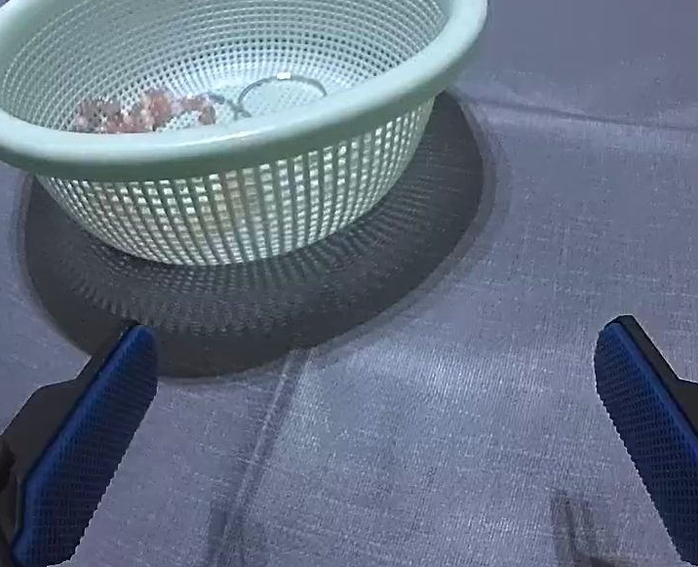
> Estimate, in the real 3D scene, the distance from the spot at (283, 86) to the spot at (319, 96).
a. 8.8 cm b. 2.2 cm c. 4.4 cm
b
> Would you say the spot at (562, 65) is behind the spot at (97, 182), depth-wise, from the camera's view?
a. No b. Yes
b
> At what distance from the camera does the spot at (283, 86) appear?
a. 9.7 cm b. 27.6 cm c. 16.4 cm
b
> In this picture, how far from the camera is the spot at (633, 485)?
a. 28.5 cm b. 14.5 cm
b
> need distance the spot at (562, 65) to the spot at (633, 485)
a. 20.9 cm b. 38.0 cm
a
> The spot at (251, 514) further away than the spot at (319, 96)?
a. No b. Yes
a
